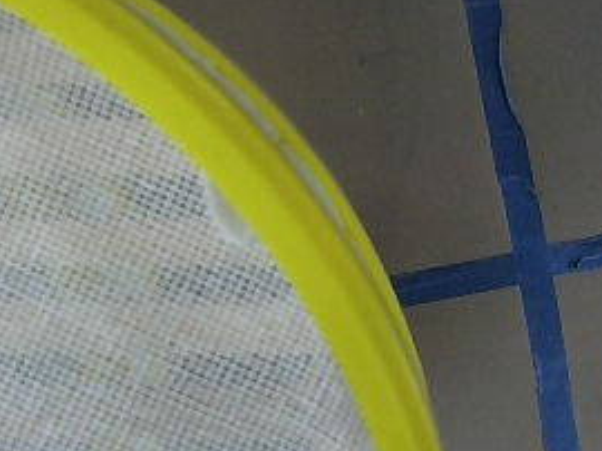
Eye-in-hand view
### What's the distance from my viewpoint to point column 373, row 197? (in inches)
Around 11.8 in

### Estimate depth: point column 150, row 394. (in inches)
Around 6.4 in

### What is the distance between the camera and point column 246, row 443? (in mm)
Around 161 mm

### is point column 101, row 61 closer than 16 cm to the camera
Yep

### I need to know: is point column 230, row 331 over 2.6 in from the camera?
Yep

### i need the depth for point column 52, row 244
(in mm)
Around 159 mm

